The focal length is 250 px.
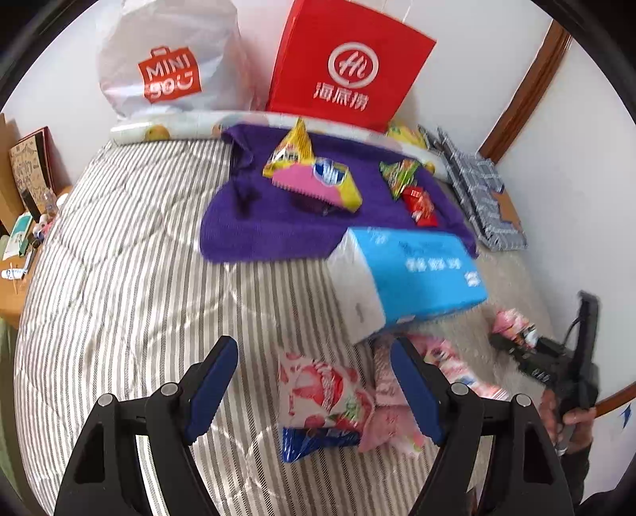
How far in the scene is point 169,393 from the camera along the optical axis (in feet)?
0.213

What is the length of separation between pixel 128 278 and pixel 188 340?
8.6 centimetres

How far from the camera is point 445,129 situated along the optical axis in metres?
0.538

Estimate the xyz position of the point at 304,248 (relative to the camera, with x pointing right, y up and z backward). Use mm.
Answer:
(-9, 25, -223)

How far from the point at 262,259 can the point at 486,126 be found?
80.5 centimetres

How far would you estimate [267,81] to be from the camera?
368 millimetres

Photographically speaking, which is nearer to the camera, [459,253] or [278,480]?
[278,480]

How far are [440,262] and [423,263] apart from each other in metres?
0.025

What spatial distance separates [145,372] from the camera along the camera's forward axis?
142 millimetres

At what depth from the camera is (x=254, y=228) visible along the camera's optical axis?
19.8 cm

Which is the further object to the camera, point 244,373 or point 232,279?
point 232,279

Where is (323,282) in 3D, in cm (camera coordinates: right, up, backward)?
(0.9, -0.6, -23.5)

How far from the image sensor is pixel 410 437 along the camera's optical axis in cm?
15.2

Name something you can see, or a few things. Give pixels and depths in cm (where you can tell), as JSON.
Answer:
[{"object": "blue tissue pack", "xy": [421, 270], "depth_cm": 19.6}, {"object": "purple towel", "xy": [258, 234], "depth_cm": 20.1}, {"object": "wooden side table", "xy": [10, 299]}, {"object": "red paper bag", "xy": [349, 68], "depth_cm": 28.8}, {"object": "yellow packet", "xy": [292, 153], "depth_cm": 28.0}, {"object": "white plastic bag", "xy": [171, 64]}]

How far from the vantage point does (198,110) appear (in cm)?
27.6

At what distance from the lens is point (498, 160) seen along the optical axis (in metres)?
0.572

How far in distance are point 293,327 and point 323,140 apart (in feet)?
0.962

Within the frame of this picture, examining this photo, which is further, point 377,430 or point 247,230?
point 247,230
